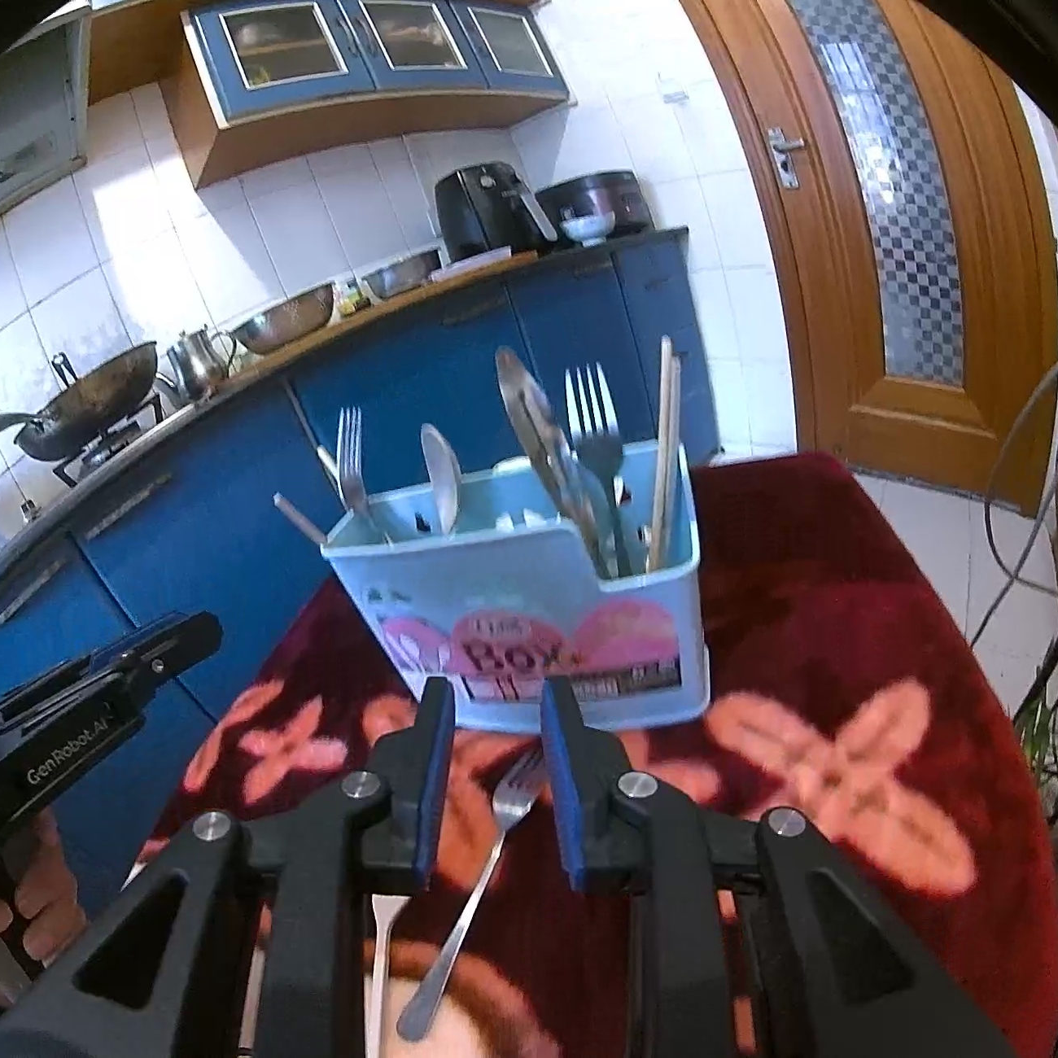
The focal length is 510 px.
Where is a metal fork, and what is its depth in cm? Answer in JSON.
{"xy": [359, 497], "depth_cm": 29.1}
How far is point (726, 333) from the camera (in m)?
1.31
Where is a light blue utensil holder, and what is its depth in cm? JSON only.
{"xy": [485, 608], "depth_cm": 23.7}
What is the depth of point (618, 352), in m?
1.12
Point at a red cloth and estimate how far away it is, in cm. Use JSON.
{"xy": [856, 710], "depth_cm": 21.0}
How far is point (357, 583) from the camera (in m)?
0.26
